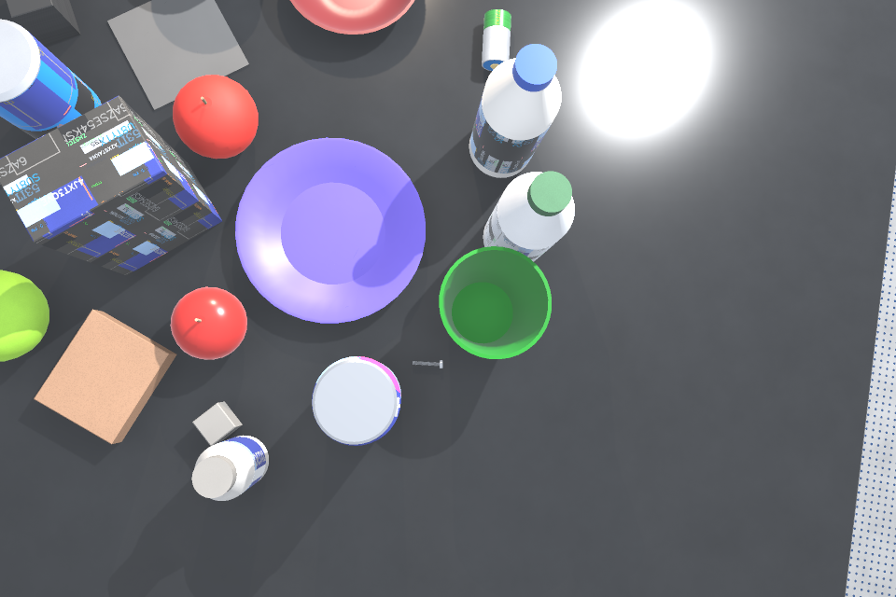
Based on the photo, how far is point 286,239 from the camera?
642 mm

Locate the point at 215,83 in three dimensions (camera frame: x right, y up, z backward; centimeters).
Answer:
(-19.9, 18.3, -59.4)

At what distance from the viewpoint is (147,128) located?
53.1 centimetres

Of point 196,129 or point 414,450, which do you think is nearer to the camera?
point 196,129

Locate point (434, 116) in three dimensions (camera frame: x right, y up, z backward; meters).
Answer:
(-0.013, 0.175, -0.668)

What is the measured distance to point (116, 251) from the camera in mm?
568

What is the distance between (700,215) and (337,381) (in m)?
0.40

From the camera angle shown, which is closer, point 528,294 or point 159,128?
point 528,294

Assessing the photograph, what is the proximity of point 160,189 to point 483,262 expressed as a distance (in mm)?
258

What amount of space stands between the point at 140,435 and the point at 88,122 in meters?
0.28

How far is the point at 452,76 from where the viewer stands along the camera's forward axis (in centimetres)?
67.4

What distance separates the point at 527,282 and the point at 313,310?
19.3 centimetres

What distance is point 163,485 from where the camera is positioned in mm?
615

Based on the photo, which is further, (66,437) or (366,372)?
(66,437)

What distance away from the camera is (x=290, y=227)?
2.111 feet

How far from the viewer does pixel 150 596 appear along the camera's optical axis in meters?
0.60

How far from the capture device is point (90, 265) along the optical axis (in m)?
0.63
